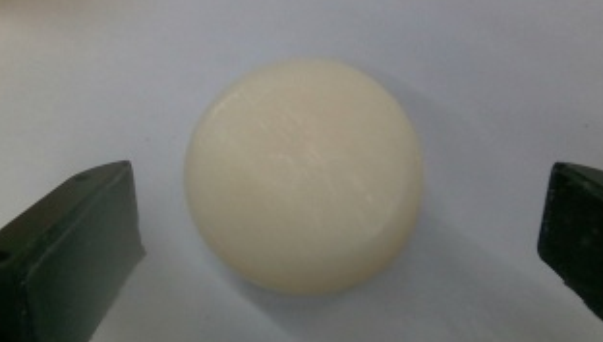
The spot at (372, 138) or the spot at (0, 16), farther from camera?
spot at (0, 16)
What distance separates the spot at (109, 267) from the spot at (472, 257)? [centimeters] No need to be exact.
10
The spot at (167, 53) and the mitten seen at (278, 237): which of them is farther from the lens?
No mitten in view
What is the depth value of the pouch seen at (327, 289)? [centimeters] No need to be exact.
Not in view
